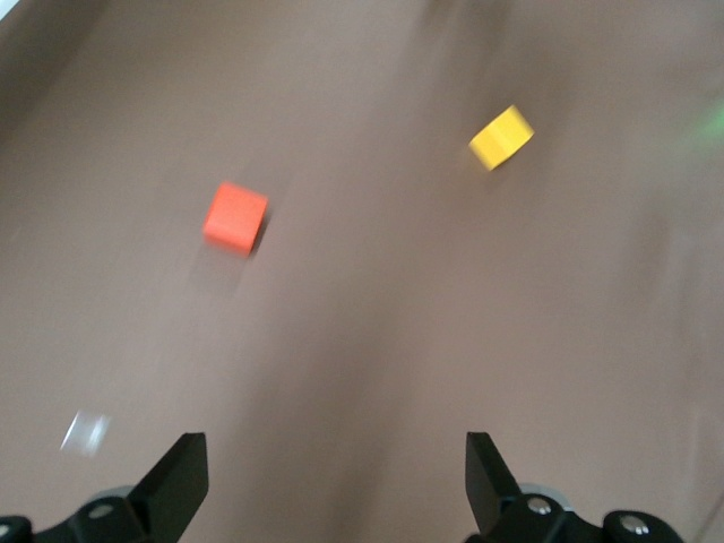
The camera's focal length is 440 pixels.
1. Would moving the gripper 50 cm in its pointing direction leave it still before the orange cube? Return a boolean.
False
2. The orange cube, left of the hand or right of it?
Left.
